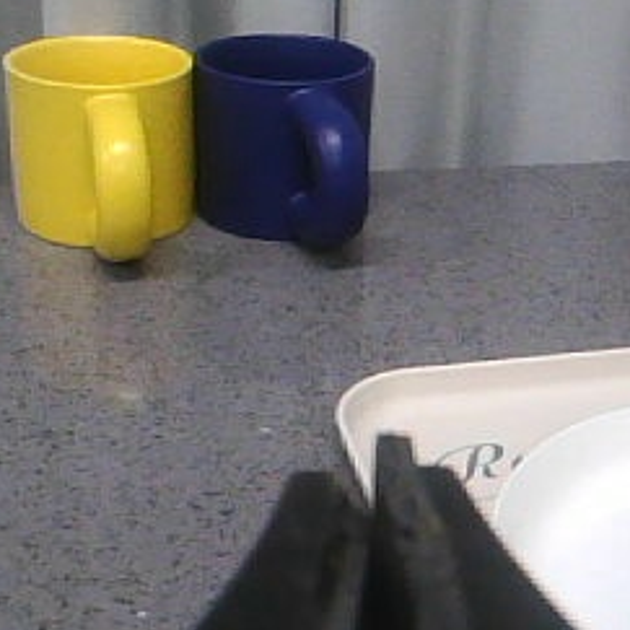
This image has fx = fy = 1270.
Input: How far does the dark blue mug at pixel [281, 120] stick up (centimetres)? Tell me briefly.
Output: It's 7.9 centimeters tall.
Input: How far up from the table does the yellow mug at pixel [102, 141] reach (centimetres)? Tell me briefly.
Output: I'd say 7.9 centimeters.
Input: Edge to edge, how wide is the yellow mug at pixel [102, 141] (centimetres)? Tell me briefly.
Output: Just about 8.4 centimeters.
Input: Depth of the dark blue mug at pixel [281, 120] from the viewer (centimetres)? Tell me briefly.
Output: About 58.3 centimeters.
